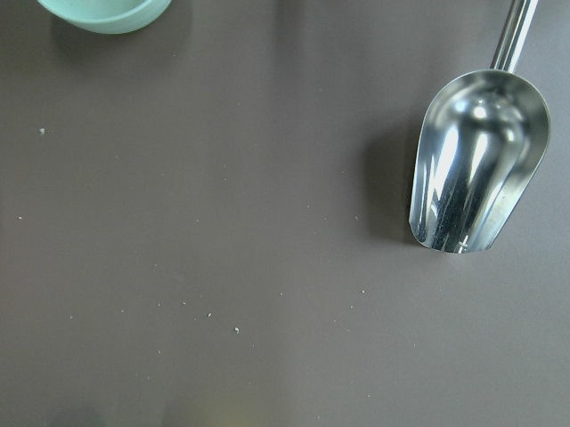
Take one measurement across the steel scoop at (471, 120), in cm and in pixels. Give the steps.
True span ≈ 9.3 cm
Opposite edges: (427, 111), (548, 138)
Apparent span = √((548 - 427)² + (138 - 111)²) = 124 px
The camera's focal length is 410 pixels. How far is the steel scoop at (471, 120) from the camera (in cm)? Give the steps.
Distance = focal length · true span / apparent span = 410 · 9.3 / 124 = 30.8 cm
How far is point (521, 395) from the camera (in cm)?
33.8
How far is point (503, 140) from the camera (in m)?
0.329
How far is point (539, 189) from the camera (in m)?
0.353
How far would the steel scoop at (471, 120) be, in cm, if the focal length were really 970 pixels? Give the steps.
Distance = focal length · true span / apparent span = 970 · 9.3 / 124 = 72.8 cm
